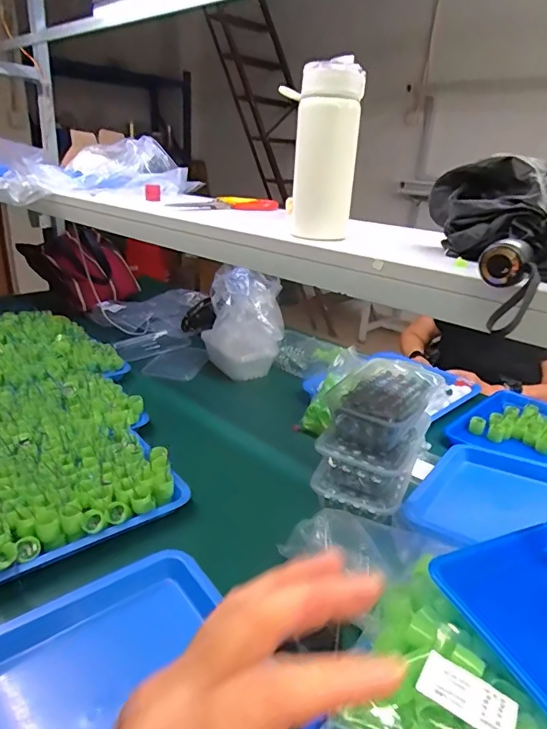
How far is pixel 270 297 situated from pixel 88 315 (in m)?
0.601

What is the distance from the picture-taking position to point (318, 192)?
0.576m

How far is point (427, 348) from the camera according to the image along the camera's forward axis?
1672 millimetres

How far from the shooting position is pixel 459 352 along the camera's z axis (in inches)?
65.48

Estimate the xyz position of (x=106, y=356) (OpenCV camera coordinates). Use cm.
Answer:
(-41.1, -1.9, 117.9)

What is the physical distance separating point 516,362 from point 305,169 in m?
1.340

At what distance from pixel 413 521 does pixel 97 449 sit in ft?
1.690

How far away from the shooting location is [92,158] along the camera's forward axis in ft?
3.461

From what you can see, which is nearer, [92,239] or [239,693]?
[239,693]

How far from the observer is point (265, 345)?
1.218m

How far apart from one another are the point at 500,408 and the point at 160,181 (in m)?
0.931

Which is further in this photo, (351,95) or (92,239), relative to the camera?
(92,239)

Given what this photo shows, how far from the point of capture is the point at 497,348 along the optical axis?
5.338 feet

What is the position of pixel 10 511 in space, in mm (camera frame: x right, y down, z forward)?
(-356, 199, 647)

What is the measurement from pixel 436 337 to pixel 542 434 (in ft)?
2.322

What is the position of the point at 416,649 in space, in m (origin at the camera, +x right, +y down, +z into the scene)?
(0.146, 0.291, 0.489)

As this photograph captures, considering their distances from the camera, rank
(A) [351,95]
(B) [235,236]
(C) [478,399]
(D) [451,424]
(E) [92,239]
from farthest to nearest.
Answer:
1. (E) [92,239]
2. (C) [478,399]
3. (D) [451,424]
4. (B) [235,236]
5. (A) [351,95]

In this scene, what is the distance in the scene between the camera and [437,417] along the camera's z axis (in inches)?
41.28

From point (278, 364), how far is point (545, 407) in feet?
2.151

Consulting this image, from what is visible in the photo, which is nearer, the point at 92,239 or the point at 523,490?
the point at 523,490

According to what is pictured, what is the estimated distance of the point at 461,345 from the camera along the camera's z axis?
1.654 meters

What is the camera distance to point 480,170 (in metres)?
0.522

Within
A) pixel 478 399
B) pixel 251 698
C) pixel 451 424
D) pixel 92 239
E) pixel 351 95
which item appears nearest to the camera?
pixel 251 698
